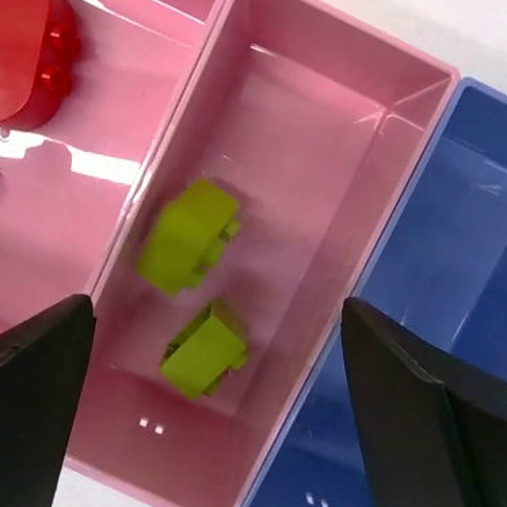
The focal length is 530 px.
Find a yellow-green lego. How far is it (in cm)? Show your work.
Pixel: (198, 222)
Endpoints: (154, 285), (221, 190)
Size in the image = √((221 - 154)² + (285 - 190)²) = 116 px
Real size ≈ 4.5 cm
Depth = focal length × real size / size in the image = 530 × 4.5 / 116 = 20.6 cm
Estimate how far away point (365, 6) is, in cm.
22.7
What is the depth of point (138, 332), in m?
0.240
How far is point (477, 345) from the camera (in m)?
0.221
